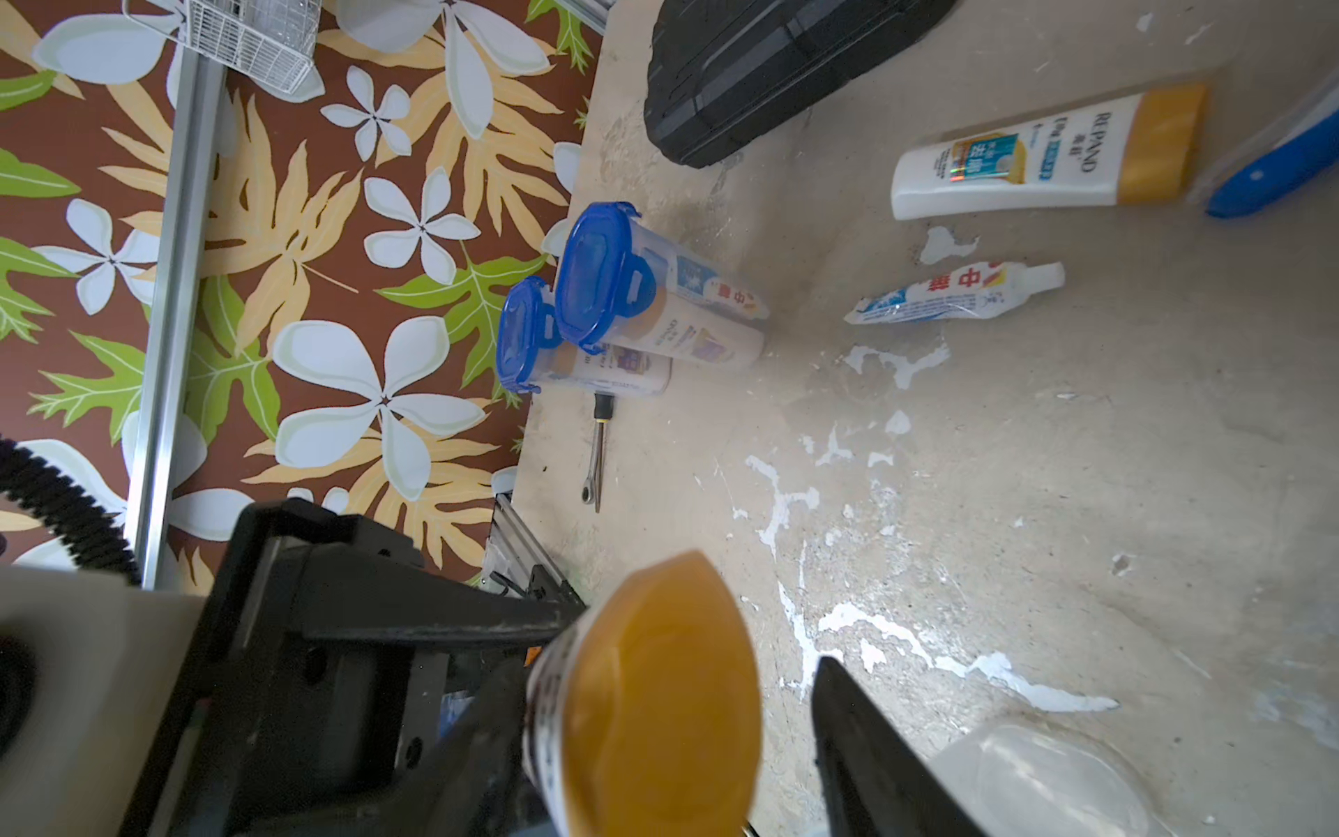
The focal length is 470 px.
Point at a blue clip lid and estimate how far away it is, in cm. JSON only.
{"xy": [597, 294], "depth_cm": 28.5}
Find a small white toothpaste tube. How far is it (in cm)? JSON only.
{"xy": [983, 289], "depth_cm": 24.3}
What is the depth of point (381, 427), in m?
0.678
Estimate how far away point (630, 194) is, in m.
0.560
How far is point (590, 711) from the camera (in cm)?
7.7
